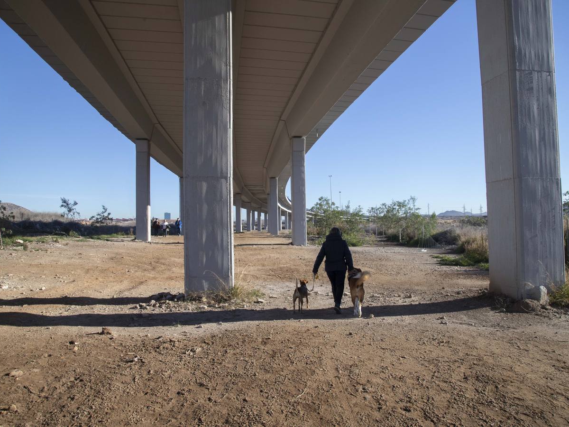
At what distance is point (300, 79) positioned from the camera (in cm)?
1449

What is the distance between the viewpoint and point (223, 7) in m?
7.04

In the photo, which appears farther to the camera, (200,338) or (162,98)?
(162,98)

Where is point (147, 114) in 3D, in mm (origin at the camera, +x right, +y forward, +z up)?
(-7444, 19661, 5373)

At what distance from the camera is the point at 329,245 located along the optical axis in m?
6.62

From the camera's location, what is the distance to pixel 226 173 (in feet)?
22.9

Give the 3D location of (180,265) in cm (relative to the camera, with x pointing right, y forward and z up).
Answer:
(-369, 1285, -186)

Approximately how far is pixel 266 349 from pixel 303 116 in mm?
13750

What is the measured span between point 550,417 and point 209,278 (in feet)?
17.6

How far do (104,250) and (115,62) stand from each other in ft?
24.8

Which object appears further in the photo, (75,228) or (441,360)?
(75,228)

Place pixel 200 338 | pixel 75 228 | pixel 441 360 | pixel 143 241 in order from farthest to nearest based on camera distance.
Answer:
pixel 75 228 → pixel 143 241 → pixel 200 338 → pixel 441 360

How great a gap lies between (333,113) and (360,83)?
4072 millimetres

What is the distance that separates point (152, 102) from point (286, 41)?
30.3 feet

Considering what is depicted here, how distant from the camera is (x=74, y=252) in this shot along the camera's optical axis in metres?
13.4

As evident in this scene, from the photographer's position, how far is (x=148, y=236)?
23325 mm

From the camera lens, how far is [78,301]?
6.88 meters

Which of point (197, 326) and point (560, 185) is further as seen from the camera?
point (560, 185)

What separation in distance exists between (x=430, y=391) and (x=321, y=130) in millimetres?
18974

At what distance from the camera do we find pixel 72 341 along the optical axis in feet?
14.6

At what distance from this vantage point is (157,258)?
47.8ft

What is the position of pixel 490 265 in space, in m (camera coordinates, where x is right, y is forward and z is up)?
(4.00, 7.06, -1.01)

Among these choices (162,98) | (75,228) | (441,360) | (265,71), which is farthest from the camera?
(75,228)
